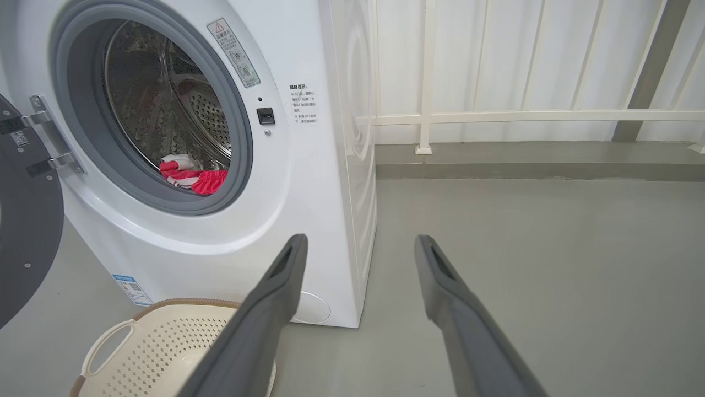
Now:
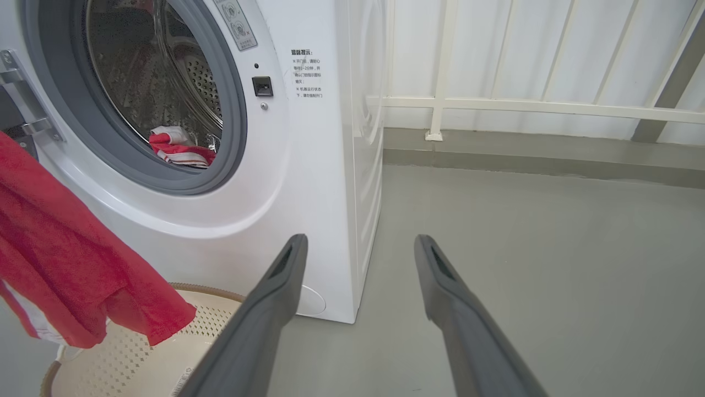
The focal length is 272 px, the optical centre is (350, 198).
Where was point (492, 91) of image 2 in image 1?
[474, 104]
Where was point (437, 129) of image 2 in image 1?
[425, 143]
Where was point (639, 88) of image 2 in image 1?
[611, 92]
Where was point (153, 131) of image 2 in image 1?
[163, 159]
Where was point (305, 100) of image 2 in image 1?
[303, 125]
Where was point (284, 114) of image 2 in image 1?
[285, 138]
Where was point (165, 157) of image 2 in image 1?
[174, 183]
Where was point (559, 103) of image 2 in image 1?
[538, 112]
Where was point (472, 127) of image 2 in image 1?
[459, 139]
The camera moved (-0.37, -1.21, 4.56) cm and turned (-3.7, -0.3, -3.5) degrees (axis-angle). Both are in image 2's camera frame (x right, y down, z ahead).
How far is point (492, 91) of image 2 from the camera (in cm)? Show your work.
Match in image 1: (474, 104)
Lens distortion: small
With the camera's turn undone = (474, 104) rotated by (3.7, 0.3, 3.5) degrees = (485, 92)
Shift in x = 485 - 492 = -7 px, too small to triangulate
Estimated depth ≈ 102.7 cm
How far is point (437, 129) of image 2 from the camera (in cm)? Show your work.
Match in image 1: (425, 143)
Lens distortion: small
With the camera's turn undone = (425, 143) rotated by (3.7, 0.3, 3.5) degrees = (431, 129)
Shift in x = 431 - 437 = -6 px, too small to triangulate
Estimated depth ≈ 108.9 cm
